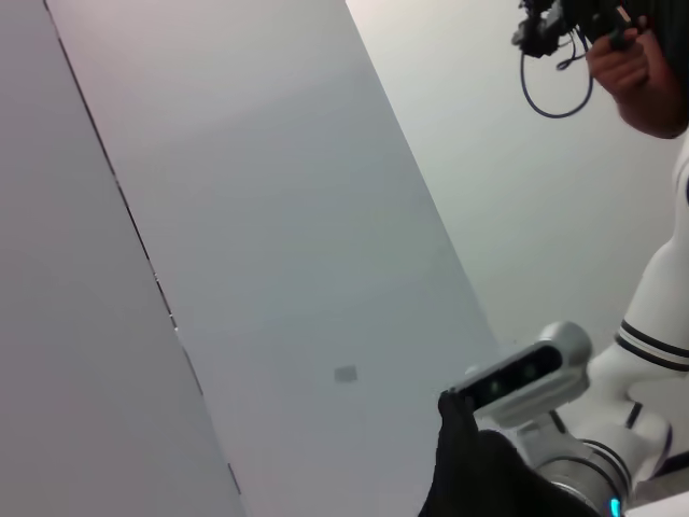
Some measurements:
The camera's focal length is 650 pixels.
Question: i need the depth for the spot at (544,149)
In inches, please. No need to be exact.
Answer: 86

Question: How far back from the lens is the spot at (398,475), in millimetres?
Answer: 898

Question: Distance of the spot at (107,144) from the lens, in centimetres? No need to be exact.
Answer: 98

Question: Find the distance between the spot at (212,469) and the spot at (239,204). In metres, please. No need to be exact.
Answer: 0.37

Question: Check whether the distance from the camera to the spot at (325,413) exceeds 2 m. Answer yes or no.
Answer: No

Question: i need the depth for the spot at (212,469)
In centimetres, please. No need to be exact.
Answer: 89

